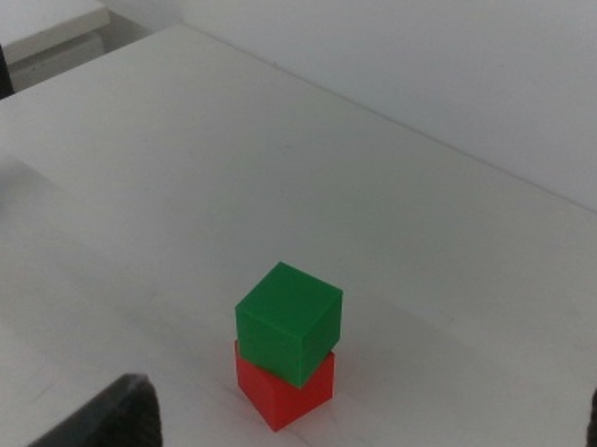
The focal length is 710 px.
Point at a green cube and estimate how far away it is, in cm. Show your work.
Pixel: (292, 306)
Edges: (264, 367), (311, 277)
Size in the image = sqrt((311 - 264)^2 + (367 - 277)^2) = 102 px
Real size: about 6.6 cm
Depth = focal length * real size / size in the image = 710 * 6.6 / 102 = 45.9 cm
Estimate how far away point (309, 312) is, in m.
0.449
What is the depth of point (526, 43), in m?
0.638
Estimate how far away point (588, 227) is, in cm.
66.2
